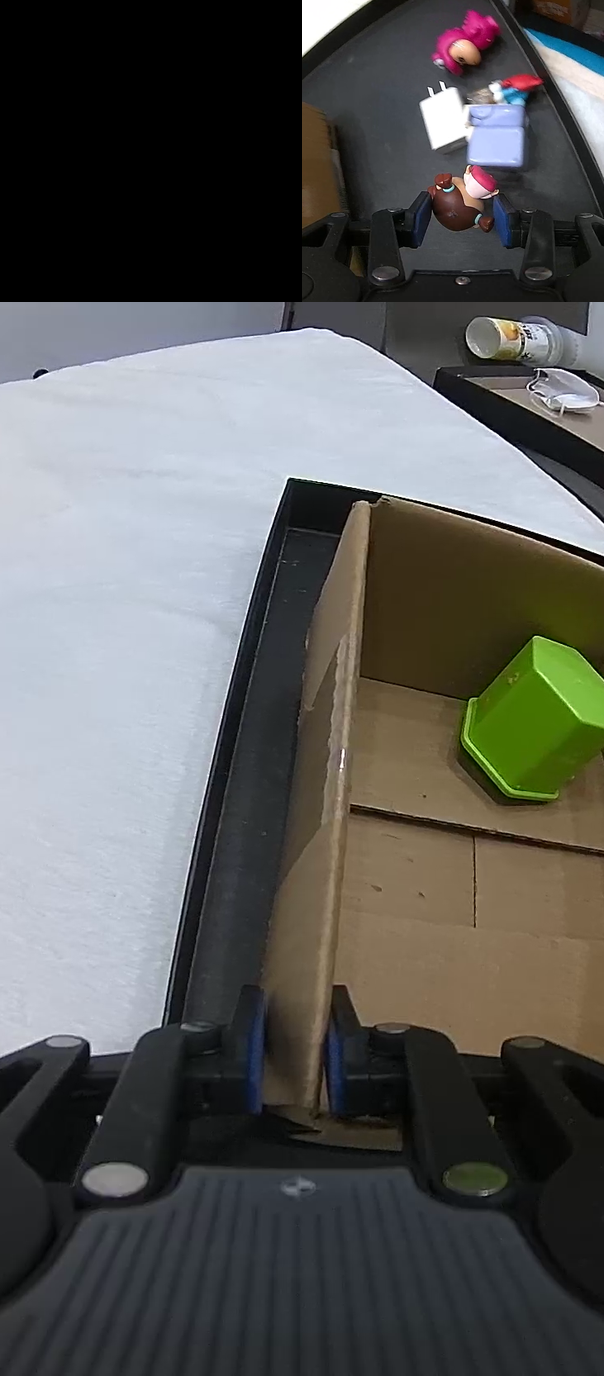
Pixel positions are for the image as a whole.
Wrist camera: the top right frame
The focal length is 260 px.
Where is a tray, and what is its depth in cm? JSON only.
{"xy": [371, 87], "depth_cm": 26.4}
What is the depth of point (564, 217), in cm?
17.1
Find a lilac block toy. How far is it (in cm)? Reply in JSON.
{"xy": [497, 142], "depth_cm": 16.4}
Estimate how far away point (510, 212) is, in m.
0.099
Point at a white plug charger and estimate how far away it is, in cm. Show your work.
Pixel: (443, 123)
Endpoints: (437, 93), (453, 150)
Size in pixels = √((453 - 437)² + (150 - 93)²) = 59 px
Real size ≈ 4.9 cm
Distance from the camera = focal length × real size / size in pixels = 260 × 4.9 / 59 = 21.6 cm
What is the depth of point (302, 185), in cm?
17.9
